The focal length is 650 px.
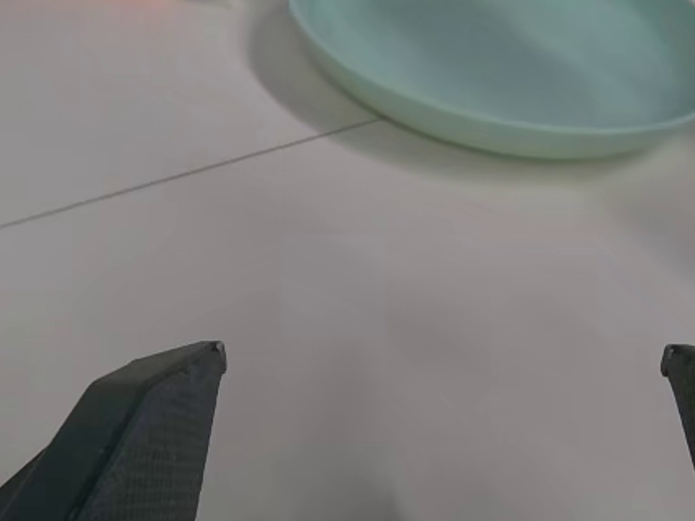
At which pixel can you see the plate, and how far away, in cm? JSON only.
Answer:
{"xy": [512, 36], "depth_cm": 31.3}

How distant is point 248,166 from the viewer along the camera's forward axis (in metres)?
0.234

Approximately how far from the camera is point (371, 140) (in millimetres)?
250

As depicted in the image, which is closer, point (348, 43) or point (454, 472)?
point (454, 472)

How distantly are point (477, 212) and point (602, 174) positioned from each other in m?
0.059

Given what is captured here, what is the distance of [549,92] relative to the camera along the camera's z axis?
279mm

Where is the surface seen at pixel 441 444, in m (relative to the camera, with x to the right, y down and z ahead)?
(0.023, 0.044, 0.152)

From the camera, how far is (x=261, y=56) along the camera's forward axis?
0.948 feet

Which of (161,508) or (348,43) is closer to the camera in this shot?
(161,508)

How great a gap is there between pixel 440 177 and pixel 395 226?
0.033 m

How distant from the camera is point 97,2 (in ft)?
1.030

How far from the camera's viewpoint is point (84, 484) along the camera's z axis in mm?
62

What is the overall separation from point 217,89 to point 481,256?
0.131 metres

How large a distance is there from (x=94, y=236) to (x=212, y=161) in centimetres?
5.1

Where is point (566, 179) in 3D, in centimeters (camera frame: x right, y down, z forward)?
(8.2, -3.0, 24.1)

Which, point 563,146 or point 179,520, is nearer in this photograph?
point 179,520

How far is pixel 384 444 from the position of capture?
151 mm

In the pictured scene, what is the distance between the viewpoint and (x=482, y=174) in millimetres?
239
